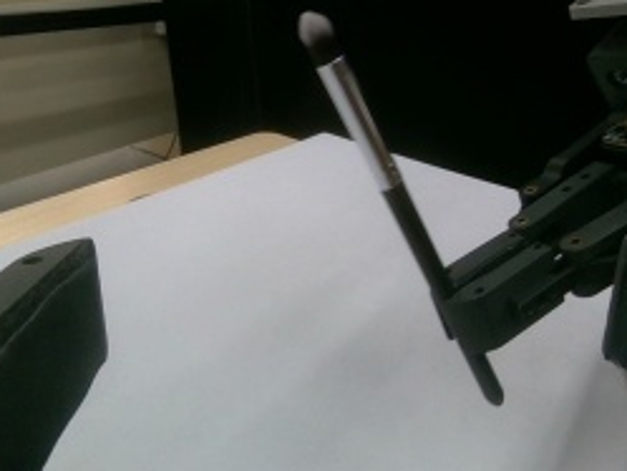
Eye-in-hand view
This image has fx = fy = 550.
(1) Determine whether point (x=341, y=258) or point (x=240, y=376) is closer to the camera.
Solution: point (x=240, y=376)
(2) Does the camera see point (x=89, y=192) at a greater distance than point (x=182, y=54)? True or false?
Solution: false
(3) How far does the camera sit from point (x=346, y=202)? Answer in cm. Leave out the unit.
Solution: 51.4
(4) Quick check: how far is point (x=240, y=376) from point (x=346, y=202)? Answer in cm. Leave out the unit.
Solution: 24.4
